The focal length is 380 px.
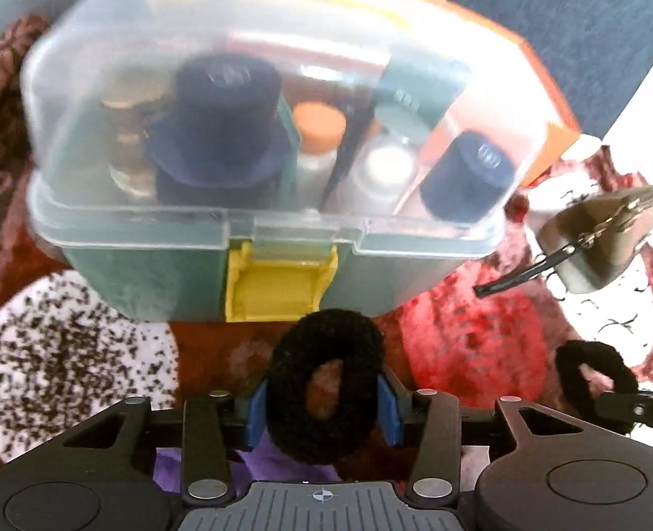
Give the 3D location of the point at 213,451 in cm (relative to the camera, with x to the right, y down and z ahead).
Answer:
(-2.3, 3.8, 7.1)

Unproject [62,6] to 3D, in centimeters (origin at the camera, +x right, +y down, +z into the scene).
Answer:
(-29.9, -30.4, 28.3)

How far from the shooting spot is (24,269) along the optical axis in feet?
0.697

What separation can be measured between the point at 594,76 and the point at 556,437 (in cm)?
60.3

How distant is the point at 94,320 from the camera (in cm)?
21.5

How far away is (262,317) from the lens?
0.196m

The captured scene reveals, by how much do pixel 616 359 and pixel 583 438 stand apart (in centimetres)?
21.7

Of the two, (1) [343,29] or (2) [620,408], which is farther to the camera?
(2) [620,408]

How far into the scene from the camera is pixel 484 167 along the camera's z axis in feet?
0.511

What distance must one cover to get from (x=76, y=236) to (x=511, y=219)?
402 mm

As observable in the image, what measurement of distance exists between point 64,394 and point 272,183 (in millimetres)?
182

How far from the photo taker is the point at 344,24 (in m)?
0.121

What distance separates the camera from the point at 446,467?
6.5 centimetres

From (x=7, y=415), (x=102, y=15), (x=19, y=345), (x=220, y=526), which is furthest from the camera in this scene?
(x=19, y=345)

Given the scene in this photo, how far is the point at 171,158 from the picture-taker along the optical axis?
122mm

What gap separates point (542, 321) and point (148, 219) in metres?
0.342

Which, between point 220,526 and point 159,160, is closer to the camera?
point 220,526

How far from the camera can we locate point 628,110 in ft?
1.554

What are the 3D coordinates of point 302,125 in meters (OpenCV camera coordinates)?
(-0.008, -0.048, 0.124)

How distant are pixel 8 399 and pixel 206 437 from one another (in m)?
0.201

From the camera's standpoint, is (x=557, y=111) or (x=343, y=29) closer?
(x=343, y=29)

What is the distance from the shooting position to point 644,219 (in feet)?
0.967

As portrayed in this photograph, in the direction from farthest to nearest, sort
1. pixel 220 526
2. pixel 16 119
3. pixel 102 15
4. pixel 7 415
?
pixel 16 119, pixel 7 415, pixel 102 15, pixel 220 526
